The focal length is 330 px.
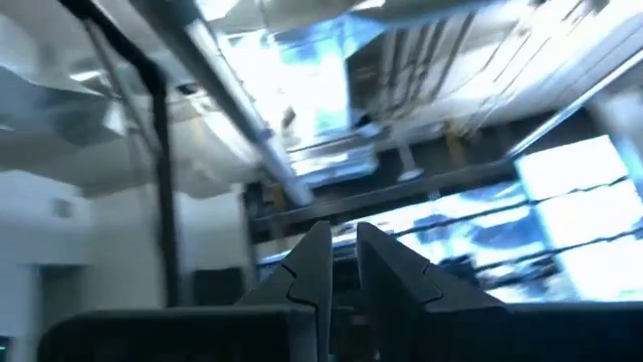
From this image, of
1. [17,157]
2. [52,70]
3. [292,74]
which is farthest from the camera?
[17,157]

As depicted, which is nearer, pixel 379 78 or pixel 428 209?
pixel 379 78

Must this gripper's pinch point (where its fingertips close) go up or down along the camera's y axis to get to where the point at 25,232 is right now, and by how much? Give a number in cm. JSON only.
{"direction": "down", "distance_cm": 46.1}

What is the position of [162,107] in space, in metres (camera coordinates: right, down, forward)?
(-0.355, -0.163, 0.730)

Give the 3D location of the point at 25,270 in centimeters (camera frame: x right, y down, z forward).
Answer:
(-265.6, 81.7, 291.8)

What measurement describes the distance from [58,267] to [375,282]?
13.889 feet

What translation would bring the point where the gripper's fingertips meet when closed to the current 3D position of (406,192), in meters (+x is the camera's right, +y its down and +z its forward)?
(1.066, 0.137, 4.027)

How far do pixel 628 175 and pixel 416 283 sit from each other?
5018 millimetres

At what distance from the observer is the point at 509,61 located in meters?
2.908

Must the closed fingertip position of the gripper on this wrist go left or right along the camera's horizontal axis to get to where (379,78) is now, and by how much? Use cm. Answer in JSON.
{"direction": "right", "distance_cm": 49.2}

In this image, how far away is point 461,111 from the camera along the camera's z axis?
361.2 centimetres

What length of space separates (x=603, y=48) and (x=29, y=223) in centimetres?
543.2

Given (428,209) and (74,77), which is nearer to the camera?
(74,77)

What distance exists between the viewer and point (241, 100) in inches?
71.16

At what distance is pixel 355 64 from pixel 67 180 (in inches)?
114.90

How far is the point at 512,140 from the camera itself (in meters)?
4.105

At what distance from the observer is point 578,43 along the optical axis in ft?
9.082

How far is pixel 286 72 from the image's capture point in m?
2.375

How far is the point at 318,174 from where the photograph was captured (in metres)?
3.904

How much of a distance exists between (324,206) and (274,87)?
6.776ft

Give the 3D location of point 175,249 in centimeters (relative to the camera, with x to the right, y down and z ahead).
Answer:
(-28.8, 13.8, 64.6)

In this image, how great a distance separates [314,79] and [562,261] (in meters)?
3.423

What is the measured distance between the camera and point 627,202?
3636 millimetres

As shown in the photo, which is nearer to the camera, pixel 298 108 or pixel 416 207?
pixel 298 108

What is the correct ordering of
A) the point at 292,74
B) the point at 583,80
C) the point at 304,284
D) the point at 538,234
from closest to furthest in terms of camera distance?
the point at 304,284, the point at 292,74, the point at 583,80, the point at 538,234

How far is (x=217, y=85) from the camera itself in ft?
5.254

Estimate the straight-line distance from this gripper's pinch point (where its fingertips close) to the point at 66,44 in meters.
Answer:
2.048
